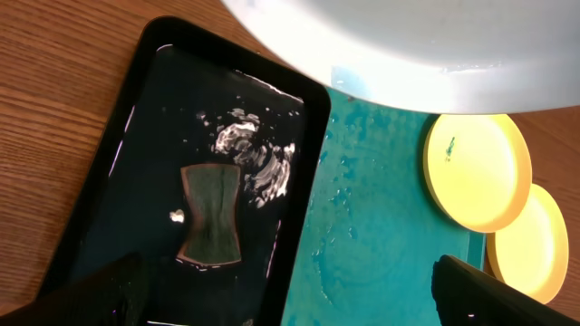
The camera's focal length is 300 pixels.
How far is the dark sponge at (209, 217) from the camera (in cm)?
27.4
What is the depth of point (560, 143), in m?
0.539
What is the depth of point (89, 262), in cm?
24.1
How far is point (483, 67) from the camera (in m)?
0.128
